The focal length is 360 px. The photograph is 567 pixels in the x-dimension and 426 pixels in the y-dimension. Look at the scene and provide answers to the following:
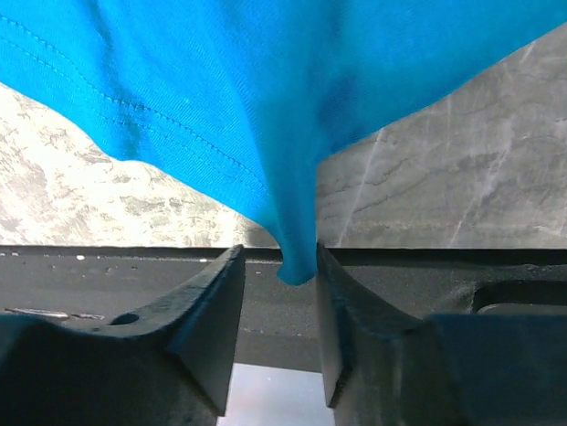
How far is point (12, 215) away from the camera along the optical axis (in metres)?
0.186

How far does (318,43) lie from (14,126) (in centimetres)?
12.2

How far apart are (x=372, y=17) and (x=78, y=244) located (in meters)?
0.181

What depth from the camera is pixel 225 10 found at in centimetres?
8.1

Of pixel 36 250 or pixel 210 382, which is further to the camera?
pixel 36 250

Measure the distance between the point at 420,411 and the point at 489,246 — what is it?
104mm

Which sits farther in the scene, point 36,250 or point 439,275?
point 36,250

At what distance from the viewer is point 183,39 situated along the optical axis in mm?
91

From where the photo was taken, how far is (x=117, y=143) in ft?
0.400

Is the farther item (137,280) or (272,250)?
(137,280)

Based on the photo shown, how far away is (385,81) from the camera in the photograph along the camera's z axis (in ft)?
0.289

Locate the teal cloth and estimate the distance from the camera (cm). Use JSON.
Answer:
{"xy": [298, 253], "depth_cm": 13.1}

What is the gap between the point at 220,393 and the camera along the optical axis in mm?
101

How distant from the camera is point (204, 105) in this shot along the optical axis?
0.347 feet

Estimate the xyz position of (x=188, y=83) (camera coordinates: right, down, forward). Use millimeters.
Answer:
(-27, -36, 101)

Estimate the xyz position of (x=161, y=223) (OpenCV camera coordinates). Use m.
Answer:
(-0.054, 0.005, 0.160)

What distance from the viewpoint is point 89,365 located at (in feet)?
0.143

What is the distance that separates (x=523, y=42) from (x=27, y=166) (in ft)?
0.587
